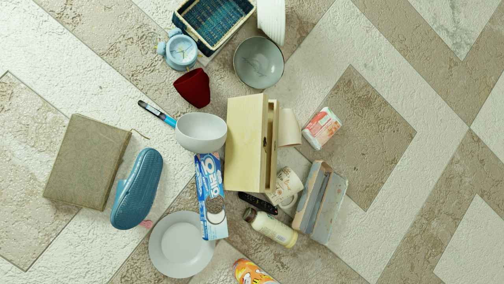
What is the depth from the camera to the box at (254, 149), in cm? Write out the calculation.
Edges: (253, 94), (249, 192)
Physical size across the view ≈ 25.6 cm
Size in the image = √((253 - 249)² + (192 - 94)²) = 98 px
Focal length ≈ 360 px
Depth = focal length × physical size / size in the image = 360 × 25.6 / 98 = 94.0 cm
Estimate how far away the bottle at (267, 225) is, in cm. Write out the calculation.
Edges: (244, 212), (296, 241)
Physical size across the view ≈ 16.8 cm
Size in the image = √((296 - 244)² + (241 - 212)²) = 60 px
Depth = focal length × physical size / size in the image = 360 × 16.8 / 60 = 100.8 cm
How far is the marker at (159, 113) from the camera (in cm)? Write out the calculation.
Edges: (138, 101), (176, 124)
Physical size across the view ≈ 11.7 cm
Size in the image = √((176 - 138)² + (124 - 101)²) = 44 px
Depth = focal length × physical size / size in the image = 360 × 11.7 / 44 = 95.7 cm
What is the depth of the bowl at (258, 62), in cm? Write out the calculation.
Edges: (258, 36), (258, 89)
Physical size across the view ≈ 15.0 cm
Size in the image = 89 - 36 = 53 px
Depth = focal length × physical size / size in the image = 360 × 15.0 / 53 = 101.9 cm
